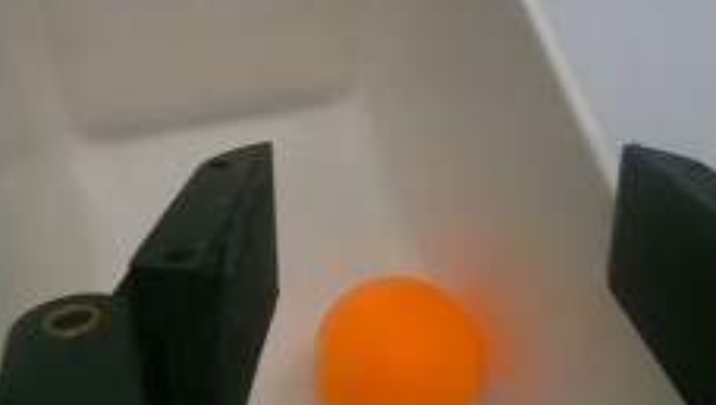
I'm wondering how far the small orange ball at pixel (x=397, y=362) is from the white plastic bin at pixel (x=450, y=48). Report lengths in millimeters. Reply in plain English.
About 76 millimetres, straight-line.
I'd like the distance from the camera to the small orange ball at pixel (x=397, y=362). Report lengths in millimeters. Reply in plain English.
It's about 167 millimetres away.
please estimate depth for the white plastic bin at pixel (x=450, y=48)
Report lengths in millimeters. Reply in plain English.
About 154 millimetres.
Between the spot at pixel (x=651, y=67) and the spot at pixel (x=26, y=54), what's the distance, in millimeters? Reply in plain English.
About 211 millimetres, straight-line.
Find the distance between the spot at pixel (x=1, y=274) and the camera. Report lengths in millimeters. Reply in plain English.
That's 97 millimetres.
